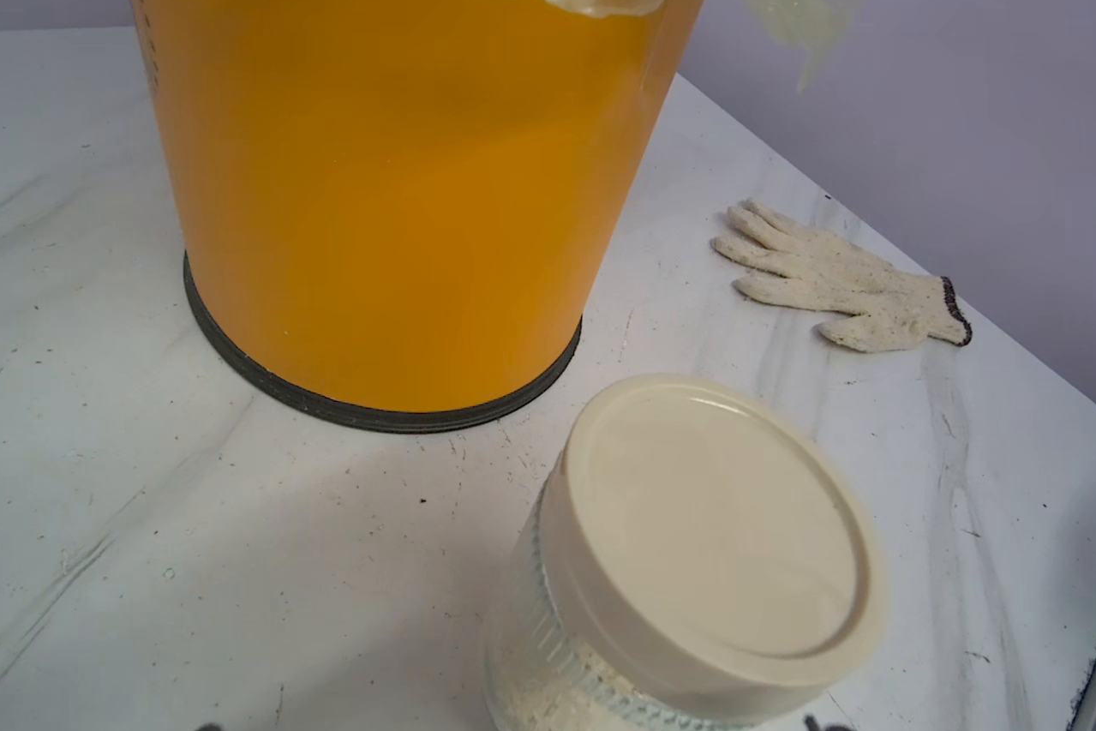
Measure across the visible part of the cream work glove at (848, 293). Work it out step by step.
Physical size ~ 22.9 cm
Endpoints: (713, 239), (969, 342)
Apparent size = sqrt((969 - 713)**2 + (342 - 239)**2) = 276 px
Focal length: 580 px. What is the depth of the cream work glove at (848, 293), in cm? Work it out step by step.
Distance from the camera = focal length * physical size / apparent size = 580 * 22.9 / 276 = 48.1 cm
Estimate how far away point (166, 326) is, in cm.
29.5
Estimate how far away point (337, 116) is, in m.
0.183
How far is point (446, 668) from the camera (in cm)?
23.6
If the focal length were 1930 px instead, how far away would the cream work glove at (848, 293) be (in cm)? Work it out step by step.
Distance from the camera = focal length * physical size / apparent size = 1930 * 22.9 / 276 = 160.1 cm
